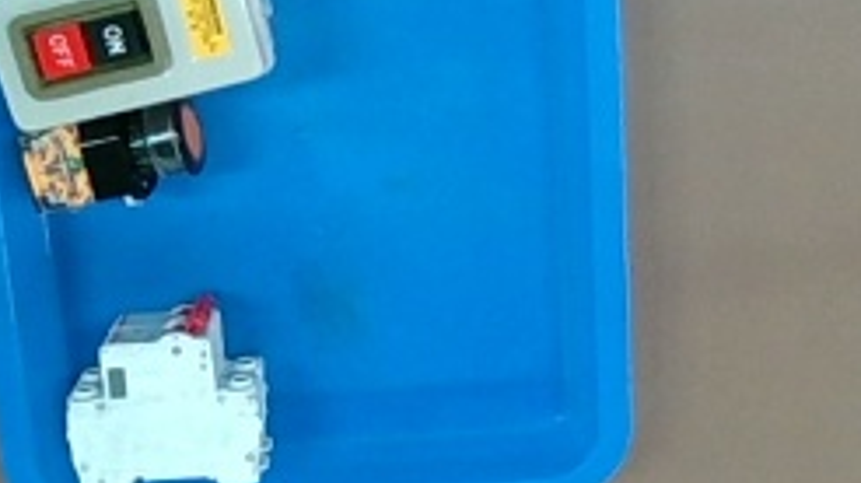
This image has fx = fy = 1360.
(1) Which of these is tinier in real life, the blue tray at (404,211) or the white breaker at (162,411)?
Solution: The white breaker.
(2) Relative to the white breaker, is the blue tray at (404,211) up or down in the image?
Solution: Up.
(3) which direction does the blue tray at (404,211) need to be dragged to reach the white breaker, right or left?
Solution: Left.
